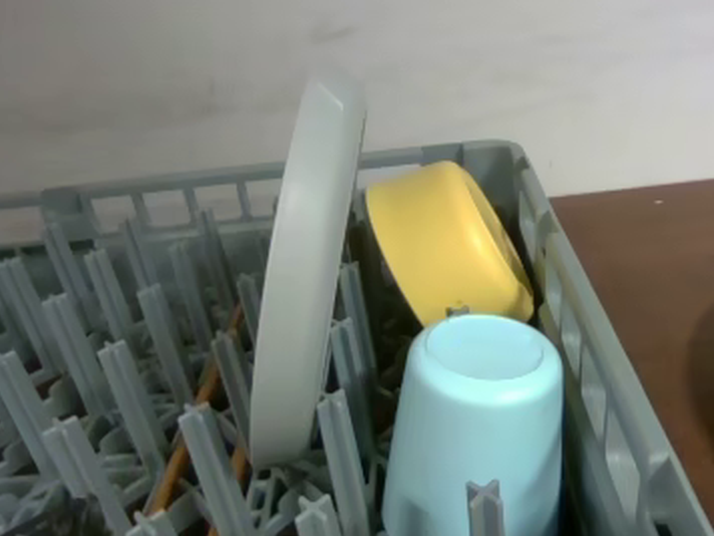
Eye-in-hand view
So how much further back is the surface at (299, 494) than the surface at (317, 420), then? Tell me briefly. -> Depth difference is 4.9 cm.
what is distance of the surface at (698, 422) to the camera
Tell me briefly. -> The camera is 32.0 cm from the surface at (698, 422).
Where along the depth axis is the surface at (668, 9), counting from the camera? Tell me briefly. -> Roughly 53.0 cm.
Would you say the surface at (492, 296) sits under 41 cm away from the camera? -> Yep.
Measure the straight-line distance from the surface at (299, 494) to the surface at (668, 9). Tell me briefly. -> 48.9 cm
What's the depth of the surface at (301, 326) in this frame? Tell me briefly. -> The surface at (301, 326) sits about 21.7 cm away.
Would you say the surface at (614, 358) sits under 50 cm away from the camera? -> Yep.
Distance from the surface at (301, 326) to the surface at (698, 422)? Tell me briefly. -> Around 23.0 cm.
